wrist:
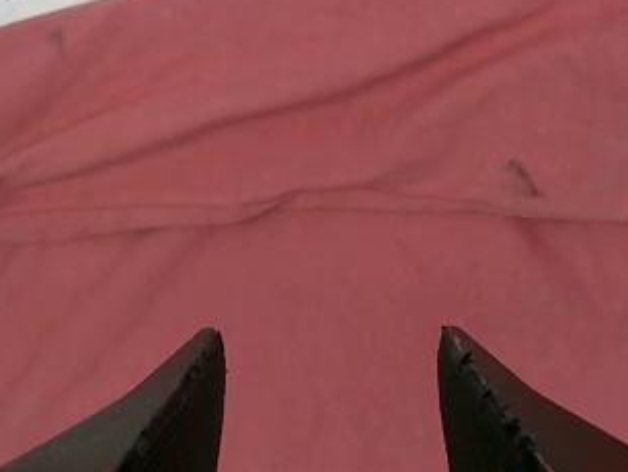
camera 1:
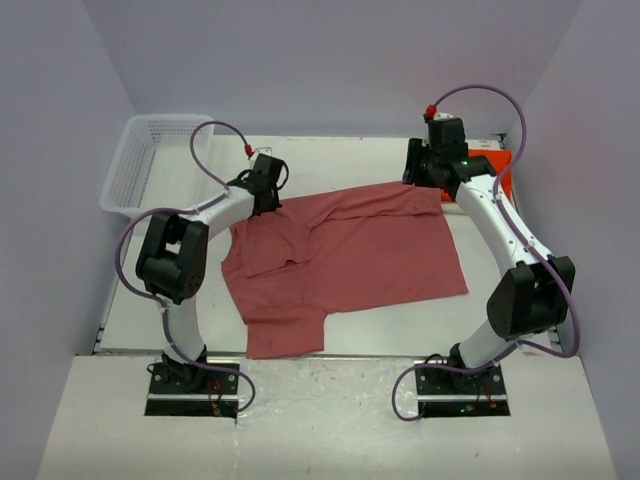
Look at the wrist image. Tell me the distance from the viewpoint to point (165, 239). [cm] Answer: 36.1cm
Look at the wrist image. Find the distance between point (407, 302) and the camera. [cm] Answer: 34.3cm
